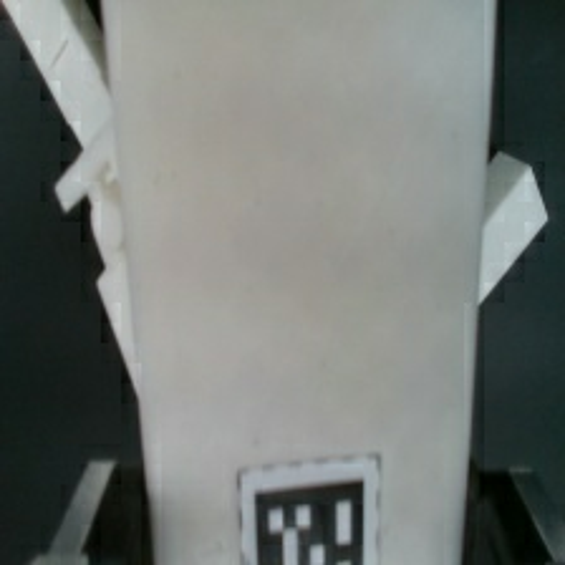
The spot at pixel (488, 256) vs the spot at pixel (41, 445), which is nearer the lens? the spot at pixel (488, 256)
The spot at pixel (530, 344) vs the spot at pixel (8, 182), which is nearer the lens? the spot at pixel (8, 182)
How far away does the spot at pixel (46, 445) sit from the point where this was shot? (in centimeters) approx. 25.1 cm
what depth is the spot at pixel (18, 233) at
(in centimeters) approx. 22.7 cm
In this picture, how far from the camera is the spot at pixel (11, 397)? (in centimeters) approx. 24.4 cm
